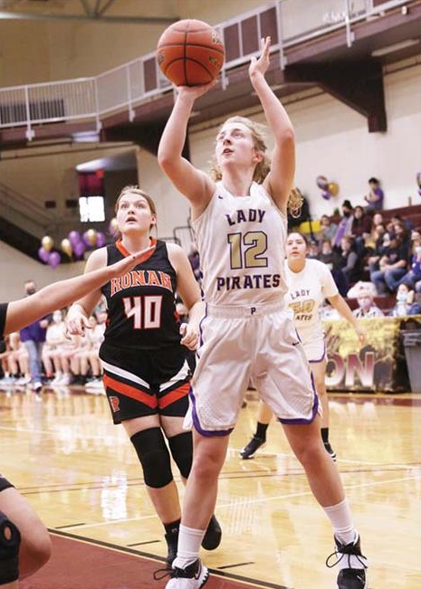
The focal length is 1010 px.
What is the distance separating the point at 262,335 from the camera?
13.8 feet

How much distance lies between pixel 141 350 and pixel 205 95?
17.9 meters

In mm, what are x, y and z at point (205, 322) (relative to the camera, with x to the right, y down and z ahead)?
(-23, 119, 4301)

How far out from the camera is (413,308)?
14194 mm

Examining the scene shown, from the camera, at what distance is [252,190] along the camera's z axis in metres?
4.37

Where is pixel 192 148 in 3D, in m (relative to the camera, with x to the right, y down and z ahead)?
(-0.46, -3.71, 25.74)

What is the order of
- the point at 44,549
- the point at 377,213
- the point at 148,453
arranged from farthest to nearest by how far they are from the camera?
the point at 377,213
the point at 148,453
the point at 44,549

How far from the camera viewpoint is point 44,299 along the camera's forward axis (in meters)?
3.22

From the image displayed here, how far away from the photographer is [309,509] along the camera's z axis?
6249 mm

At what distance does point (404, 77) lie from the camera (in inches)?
773

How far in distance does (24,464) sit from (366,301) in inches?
271

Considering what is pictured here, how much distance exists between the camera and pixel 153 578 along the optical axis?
15.7 ft

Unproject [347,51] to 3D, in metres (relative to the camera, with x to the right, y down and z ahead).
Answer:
(2.58, -4.60, 19.08)

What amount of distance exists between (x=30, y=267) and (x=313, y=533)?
24708 millimetres

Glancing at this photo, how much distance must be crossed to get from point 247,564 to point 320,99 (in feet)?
58.1

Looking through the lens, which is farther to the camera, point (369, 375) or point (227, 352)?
point (369, 375)

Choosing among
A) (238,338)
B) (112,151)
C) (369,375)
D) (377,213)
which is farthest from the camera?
(112,151)

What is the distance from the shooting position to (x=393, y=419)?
10.9 metres

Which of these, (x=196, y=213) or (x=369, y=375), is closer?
(x=196, y=213)

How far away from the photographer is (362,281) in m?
17.2

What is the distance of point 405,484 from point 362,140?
47.5ft

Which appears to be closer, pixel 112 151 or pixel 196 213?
pixel 196 213

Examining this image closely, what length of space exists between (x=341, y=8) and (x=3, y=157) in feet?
46.4
